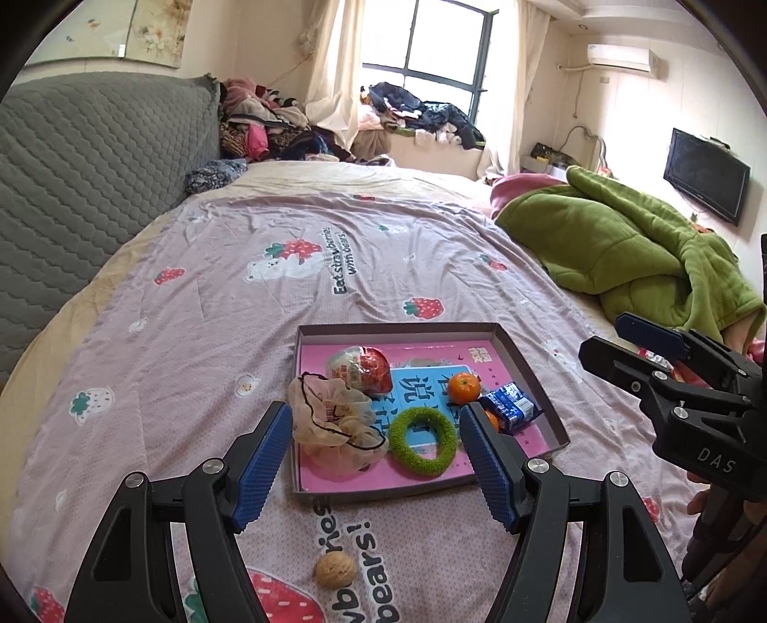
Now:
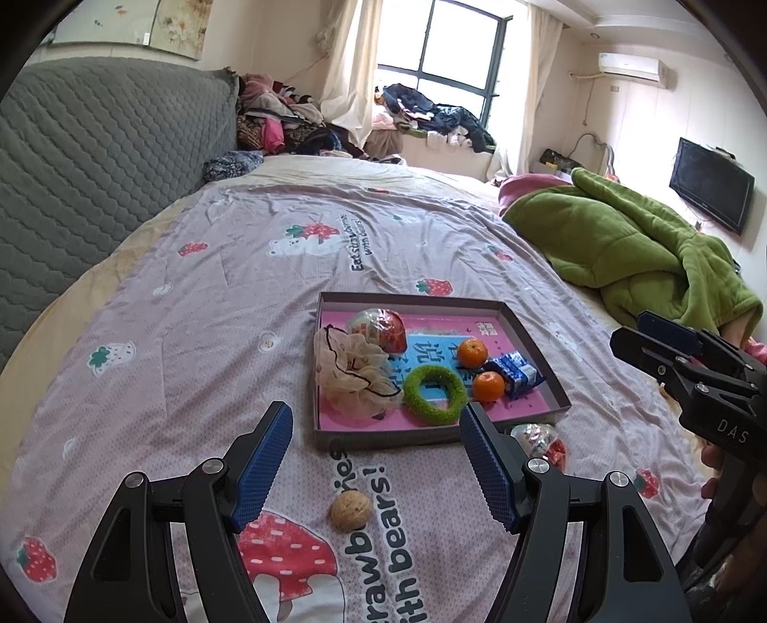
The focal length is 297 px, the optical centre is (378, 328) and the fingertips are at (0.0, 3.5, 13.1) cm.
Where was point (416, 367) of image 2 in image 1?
[403, 410]
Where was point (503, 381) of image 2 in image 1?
[497, 419]
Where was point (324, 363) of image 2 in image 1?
[300, 420]
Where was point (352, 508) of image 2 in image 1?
[335, 571]
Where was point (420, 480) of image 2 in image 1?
[407, 535]
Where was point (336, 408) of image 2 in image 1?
[317, 463]
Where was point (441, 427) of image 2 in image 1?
[428, 482]
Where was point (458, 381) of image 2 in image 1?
[448, 424]
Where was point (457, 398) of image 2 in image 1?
[446, 445]
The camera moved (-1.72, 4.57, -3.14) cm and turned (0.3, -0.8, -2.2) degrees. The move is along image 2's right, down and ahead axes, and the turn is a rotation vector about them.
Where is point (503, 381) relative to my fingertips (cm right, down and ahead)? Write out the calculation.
Same point in image 1: (497, 419)
Lens distortion: too large to triangulate
Depth ≈ 31.9 cm
Right of the camera ≈ 14.4 cm
Down from the camera ≈ 6.1 cm
From the fingertips = (right, down, depth) − fingertips = (14.4, 6.1, 31.9) − (0.0, 3.5, 13.1) = (14.4, 2.6, 18.8) cm
Would the fingertips close on that exact spot? no
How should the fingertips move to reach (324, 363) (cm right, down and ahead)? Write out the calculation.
Same point in image 1: (300, 420)
Lens distortion: too large to triangulate
Depth ≈ 27.9 cm
Right of the camera = (x − centre x) × depth / focal length = (324 − 378) × 27.9 / 297 = -5.1 cm
Down from the camera = (y − centre y) × depth / focal length = (363 − 328) × 27.9 / 297 = 3.3 cm
From the fingertips = (right, down, depth) − fingertips = (-5.1, 3.3, 27.9) − (0.0, 3.5, 13.1) = (-5.1, -0.2, 14.8) cm
Would the fingertips close on that exact spot? no
